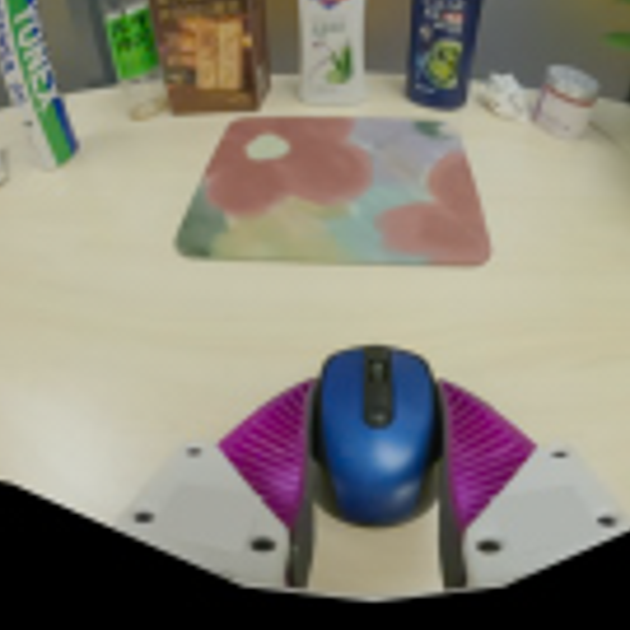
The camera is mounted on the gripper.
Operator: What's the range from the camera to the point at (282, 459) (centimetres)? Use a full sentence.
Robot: From where the picture was taken, the point at (282, 459) is about 10.9 centimeters away.
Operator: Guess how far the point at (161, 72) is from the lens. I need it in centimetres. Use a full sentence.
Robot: The distance between the lens and the point at (161, 72) is 41.8 centimeters.
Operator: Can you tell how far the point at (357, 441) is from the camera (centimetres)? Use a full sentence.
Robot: Relative to the camera, the point at (357, 441) sits at a depth of 12.3 centimeters.
